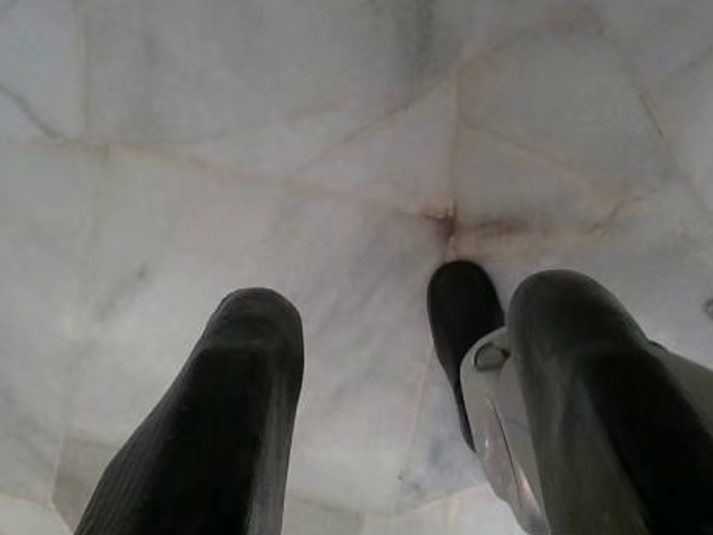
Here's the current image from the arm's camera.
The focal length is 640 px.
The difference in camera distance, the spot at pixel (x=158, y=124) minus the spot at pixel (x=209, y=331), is 578 mm.
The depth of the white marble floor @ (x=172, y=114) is 663 mm.
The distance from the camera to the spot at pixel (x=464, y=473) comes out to 657 mm.
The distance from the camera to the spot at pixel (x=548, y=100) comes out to 619 mm.
